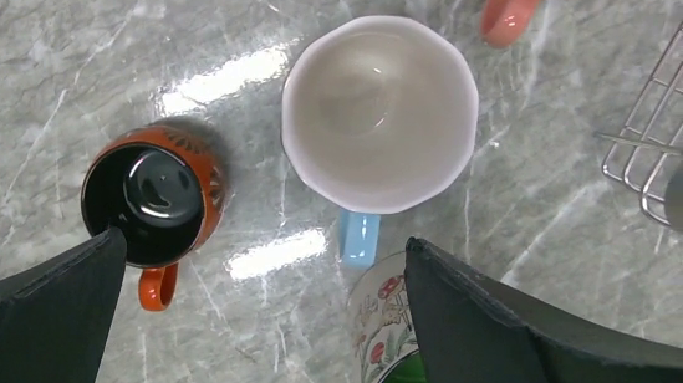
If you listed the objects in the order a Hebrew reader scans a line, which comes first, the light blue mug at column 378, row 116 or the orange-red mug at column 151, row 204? the light blue mug
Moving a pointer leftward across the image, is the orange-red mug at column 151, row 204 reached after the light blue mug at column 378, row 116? yes
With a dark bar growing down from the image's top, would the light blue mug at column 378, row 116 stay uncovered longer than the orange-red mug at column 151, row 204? no
